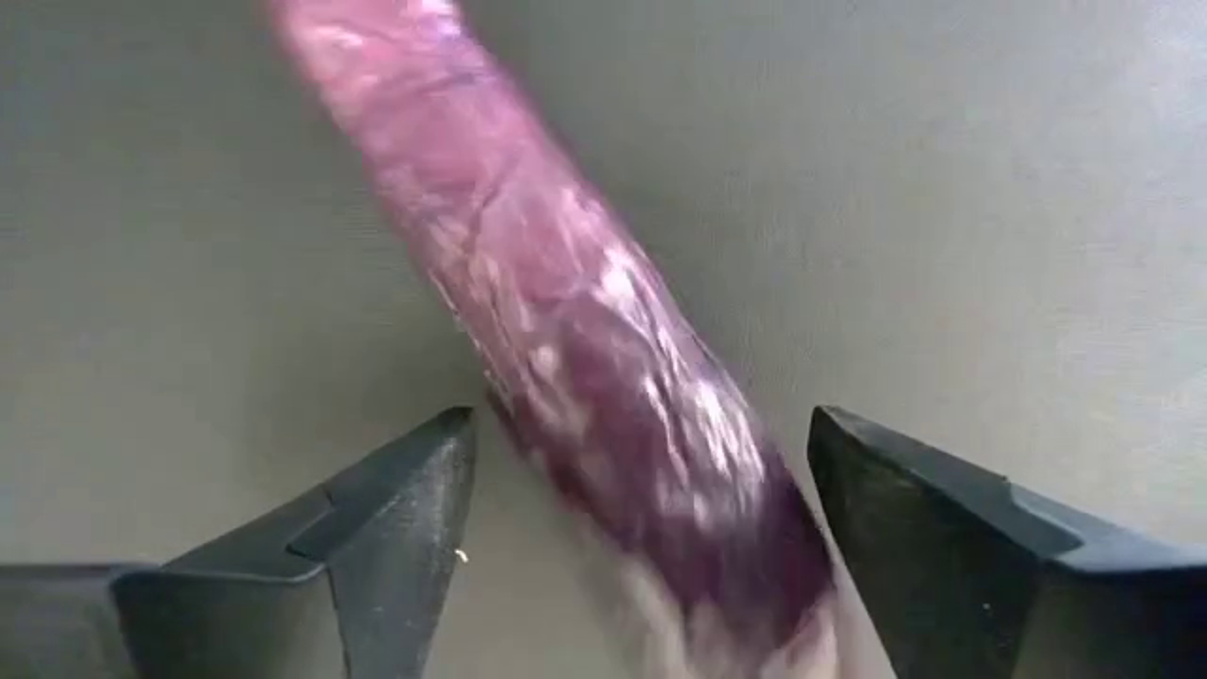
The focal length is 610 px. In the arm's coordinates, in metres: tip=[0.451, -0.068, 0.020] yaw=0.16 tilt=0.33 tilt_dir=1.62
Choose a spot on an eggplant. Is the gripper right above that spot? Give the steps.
Eggplant: at (564, 359)
Where the gripper would land: (662, 441)
Error right in the picture ≈ -0.018 m
Error up in the picture ≈ 0.016 m
Picture right, in the arm's axes = (cos(yaw), sin(yaw)) = (cos(0.16), sin(0.16)) = (0.987, 0.159)
Picture up, in the arm's axes = (-sin(yaw), cos(yaw)) = (-0.159, 0.987)
Move = error right · picture right + error up · picture up = -0.018 · (0.987, 0.159) + 0.016 · (-0.159, 0.987) = (-0.020, 0.013) m
New position = tip + move = (0.451, -0.068) + (-0.020, 0.013) = (0.431, -0.055) m
Length of the move = √((-0.020)² + 0.013²) = 0.024 m
Lined up (within 0.02 m)? 0.024 ≥ 0.02, so no
